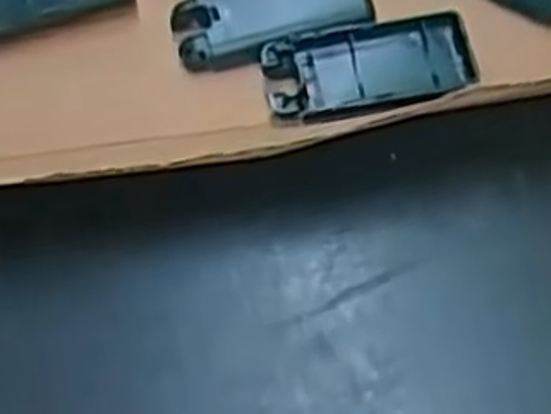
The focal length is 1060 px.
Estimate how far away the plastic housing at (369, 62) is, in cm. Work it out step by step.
Opposite edges: (265, 90), (470, 51)
Actual span: about 9.6 cm
Span in the image = sqrt((470 - 265)^2 + (90 - 51)^2) = 209 px
Distance from the camera = focal length * actual span / span in the image = 1060 * 9.6 / 209 = 48.7 cm
